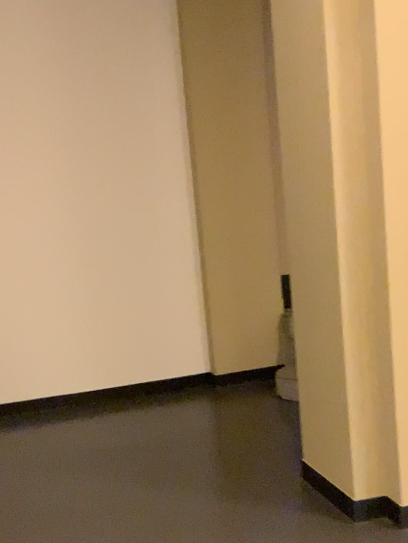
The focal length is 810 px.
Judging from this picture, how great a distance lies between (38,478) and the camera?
13.4 ft

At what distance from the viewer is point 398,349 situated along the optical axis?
3.09 meters

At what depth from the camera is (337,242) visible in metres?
3.21

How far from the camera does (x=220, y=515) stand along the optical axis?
136 inches

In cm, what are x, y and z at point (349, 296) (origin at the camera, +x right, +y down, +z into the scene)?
(57, 10, 319)

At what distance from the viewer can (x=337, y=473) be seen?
3421 mm

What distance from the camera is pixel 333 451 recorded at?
3.42 meters

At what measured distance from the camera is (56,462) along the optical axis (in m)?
4.30

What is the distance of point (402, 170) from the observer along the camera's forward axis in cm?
306

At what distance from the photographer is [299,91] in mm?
3312
